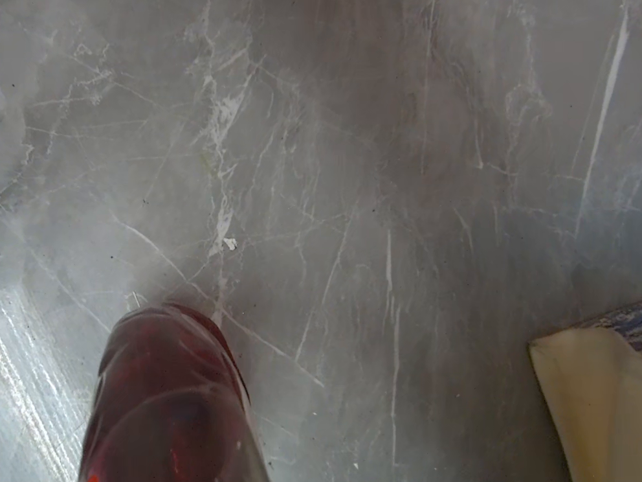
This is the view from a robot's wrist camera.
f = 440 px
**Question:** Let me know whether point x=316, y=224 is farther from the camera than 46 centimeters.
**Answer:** Nope.

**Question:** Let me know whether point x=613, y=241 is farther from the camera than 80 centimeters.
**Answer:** Nope.

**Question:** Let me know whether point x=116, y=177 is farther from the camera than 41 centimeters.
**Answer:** Nope.

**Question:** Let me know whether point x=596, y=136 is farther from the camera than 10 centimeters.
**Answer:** Yep.

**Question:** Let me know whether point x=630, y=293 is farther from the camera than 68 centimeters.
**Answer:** Nope.

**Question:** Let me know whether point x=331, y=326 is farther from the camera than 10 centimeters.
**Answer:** Yep.

